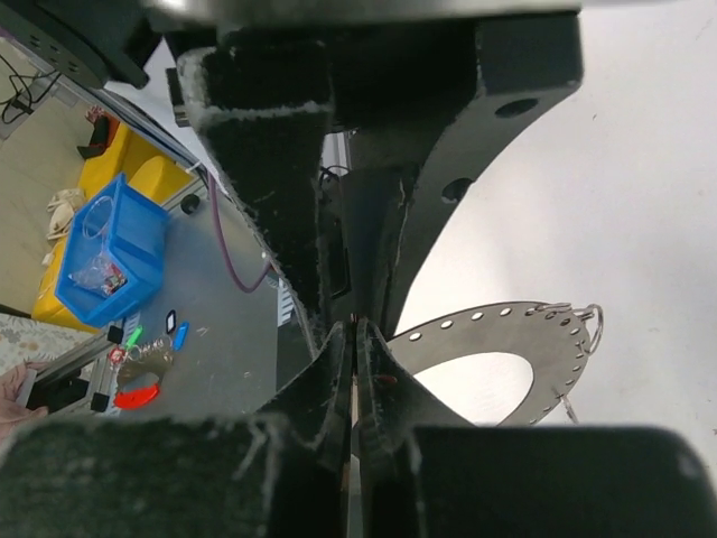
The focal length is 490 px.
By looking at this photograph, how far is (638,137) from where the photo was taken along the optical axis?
43.9 cm

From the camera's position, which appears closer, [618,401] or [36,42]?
[36,42]

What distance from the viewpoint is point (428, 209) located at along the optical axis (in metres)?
0.119

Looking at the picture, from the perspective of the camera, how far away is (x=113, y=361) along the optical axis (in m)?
0.826

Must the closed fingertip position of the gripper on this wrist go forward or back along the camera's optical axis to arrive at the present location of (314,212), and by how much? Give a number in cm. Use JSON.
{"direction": "back", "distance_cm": 4.0}

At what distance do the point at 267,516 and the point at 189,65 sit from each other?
0.202 ft

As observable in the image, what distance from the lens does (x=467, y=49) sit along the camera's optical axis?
7.9cm

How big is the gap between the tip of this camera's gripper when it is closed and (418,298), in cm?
36.0

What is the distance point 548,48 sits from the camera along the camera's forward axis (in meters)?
0.079

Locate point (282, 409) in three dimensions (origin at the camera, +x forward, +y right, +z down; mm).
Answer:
(81, -13, 24)

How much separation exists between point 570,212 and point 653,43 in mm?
198

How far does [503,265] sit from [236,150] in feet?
1.347

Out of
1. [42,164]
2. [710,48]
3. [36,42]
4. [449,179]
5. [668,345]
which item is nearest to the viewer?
[449,179]

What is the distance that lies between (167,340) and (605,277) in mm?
625

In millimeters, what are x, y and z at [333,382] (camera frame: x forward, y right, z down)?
(94, -5, 22)

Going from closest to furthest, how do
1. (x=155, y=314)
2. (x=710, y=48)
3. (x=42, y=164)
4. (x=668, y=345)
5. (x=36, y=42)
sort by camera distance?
(x=36, y=42) → (x=668, y=345) → (x=710, y=48) → (x=155, y=314) → (x=42, y=164)

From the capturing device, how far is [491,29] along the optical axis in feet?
0.251

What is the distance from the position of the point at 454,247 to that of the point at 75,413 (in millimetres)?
698

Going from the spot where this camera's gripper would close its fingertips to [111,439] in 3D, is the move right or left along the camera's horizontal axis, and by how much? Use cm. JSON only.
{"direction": "left", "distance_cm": 1.6}

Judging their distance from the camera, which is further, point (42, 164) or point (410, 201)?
point (42, 164)

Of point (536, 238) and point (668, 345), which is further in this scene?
point (536, 238)

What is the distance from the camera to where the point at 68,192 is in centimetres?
285.0

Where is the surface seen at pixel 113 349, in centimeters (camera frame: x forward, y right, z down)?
(83.9, -42.6, 14.0)

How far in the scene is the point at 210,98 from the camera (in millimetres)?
71

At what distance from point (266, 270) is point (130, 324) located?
1.098 ft

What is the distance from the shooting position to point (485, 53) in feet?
0.253

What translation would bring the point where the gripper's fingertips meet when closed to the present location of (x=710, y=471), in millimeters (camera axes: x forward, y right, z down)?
(153, 225, 109)
